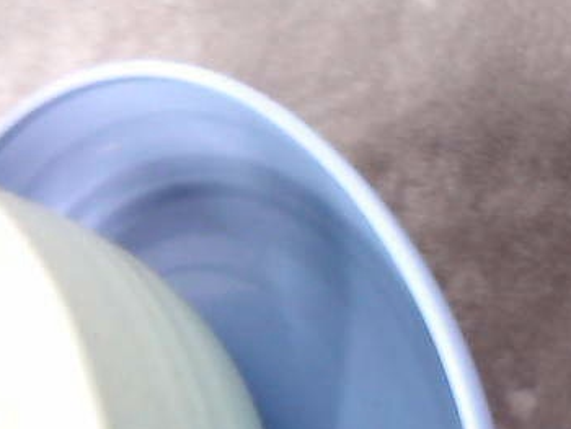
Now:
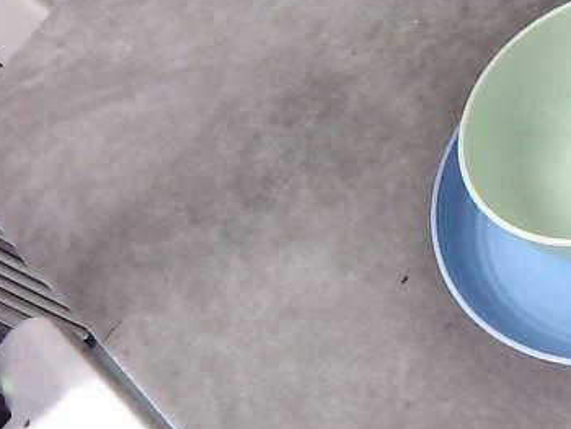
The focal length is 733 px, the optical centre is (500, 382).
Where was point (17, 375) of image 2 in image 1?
out of view
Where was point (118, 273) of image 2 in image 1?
out of view
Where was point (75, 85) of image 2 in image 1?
out of view
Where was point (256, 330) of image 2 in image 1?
out of view
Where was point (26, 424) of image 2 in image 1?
out of view
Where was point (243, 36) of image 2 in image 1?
out of view
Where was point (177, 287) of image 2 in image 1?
out of view
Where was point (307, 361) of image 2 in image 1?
out of view
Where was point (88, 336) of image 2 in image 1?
out of view
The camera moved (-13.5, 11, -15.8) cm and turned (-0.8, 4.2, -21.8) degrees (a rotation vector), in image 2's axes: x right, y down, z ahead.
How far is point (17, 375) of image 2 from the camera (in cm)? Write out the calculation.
In image 1: out of view, so can't triangulate
Depth by eye ~ 49.3 cm
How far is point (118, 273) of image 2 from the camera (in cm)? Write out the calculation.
In image 1: out of view, so can't triangulate
Depth by eye ~ 49.5 cm
